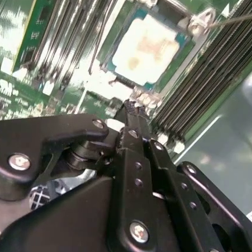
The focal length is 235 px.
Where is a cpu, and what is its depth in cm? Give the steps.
Location: (151, 44)
Opposite edges: (128, 79), (162, 24)
Span in the image = √((162 − 128)² + (79 − 24)²) = 65 px
True span ≈ 5.0 cm
Distance from the camera = focal length × true span ÷ span in the image = 235 × 5.0 ÷ 65 = 18.1 cm
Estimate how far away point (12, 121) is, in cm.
8.4
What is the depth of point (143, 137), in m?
0.140
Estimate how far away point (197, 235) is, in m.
0.071
